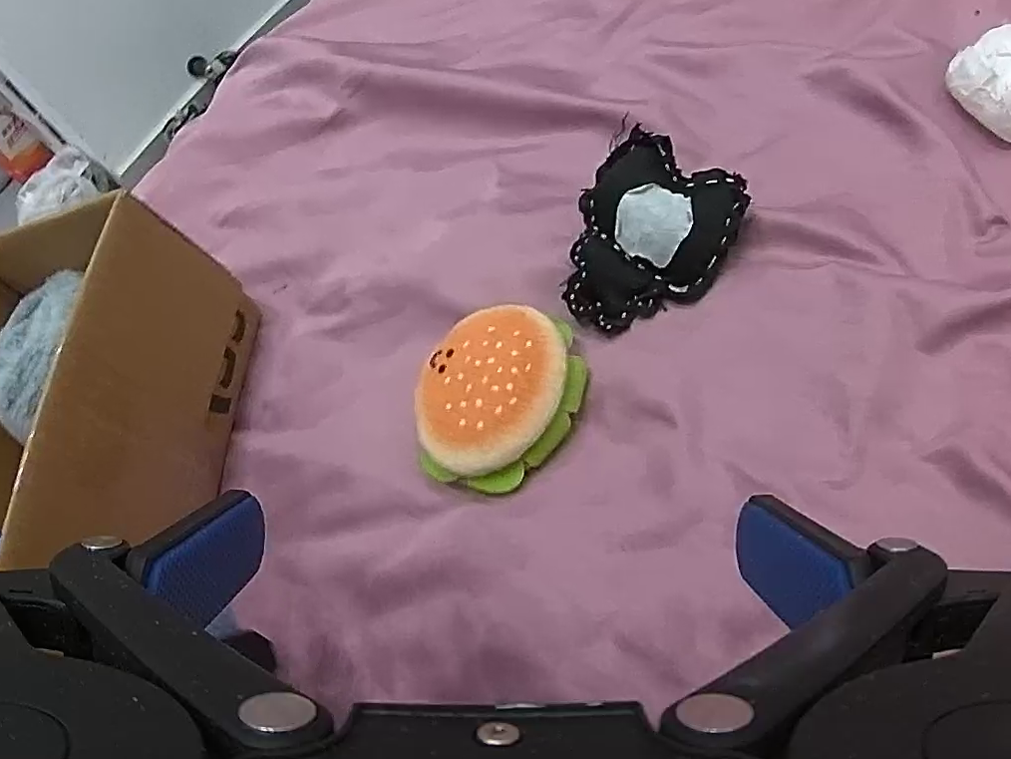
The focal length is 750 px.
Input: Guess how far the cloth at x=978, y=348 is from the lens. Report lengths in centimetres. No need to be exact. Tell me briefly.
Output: The camera is separated from the cloth at x=978, y=348 by 19 centimetres.
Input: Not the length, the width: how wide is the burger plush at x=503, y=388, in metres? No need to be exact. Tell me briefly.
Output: A gripper closing on the burger plush at x=503, y=388 needs an opening of about 0.05 metres.
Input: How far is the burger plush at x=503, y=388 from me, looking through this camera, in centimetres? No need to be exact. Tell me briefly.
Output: Seen from the camera, the burger plush at x=503, y=388 lies at a depth of 23 centimetres.
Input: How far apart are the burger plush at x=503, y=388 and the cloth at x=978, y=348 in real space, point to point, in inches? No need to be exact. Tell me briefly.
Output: The distance of the burger plush at x=503, y=388 from the cloth at x=978, y=348 is about 6 inches.
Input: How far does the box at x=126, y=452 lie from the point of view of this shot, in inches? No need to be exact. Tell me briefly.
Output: Seen from the camera, the box at x=126, y=452 lies at a depth of 10 inches.
